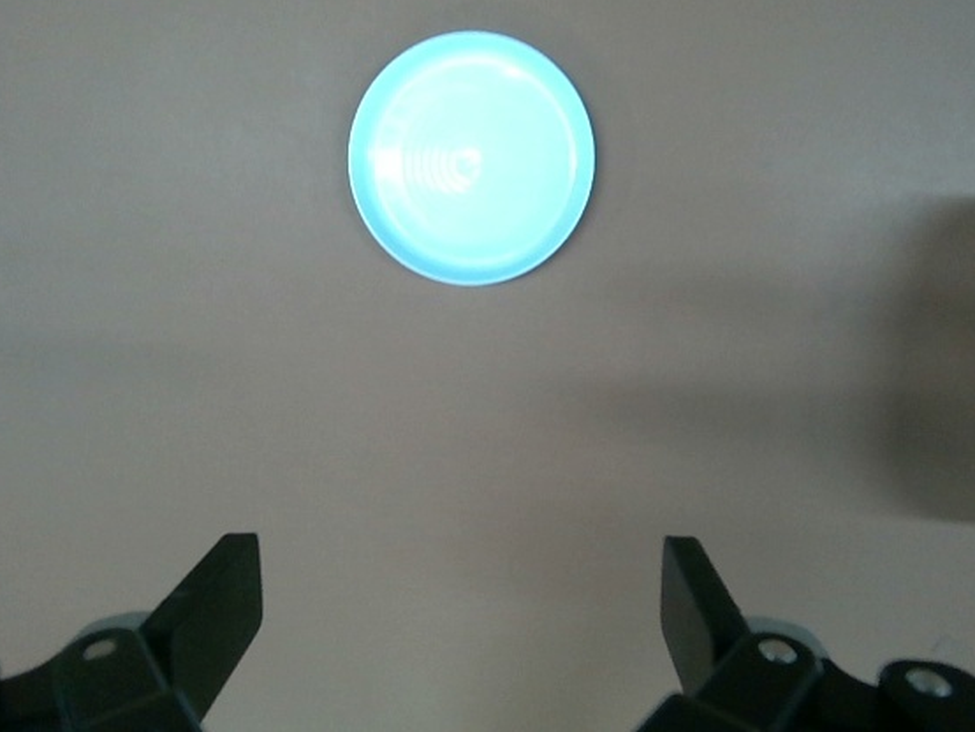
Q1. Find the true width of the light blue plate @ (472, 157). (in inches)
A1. about 7.4 inches

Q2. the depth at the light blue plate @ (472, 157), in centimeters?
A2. about 52.3 centimeters

